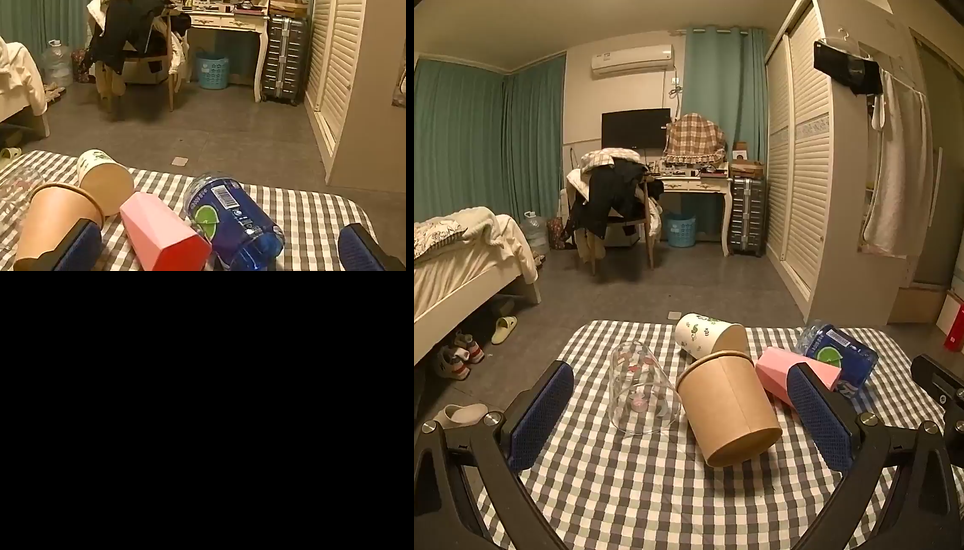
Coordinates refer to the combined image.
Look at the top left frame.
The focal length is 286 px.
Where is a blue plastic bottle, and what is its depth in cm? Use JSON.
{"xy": [240, 228], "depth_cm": 24.5}
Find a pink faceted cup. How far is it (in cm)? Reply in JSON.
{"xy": [166, 239], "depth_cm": 22.9}
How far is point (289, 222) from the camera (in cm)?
34.2
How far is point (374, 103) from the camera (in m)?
1.059
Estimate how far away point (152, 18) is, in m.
1.397
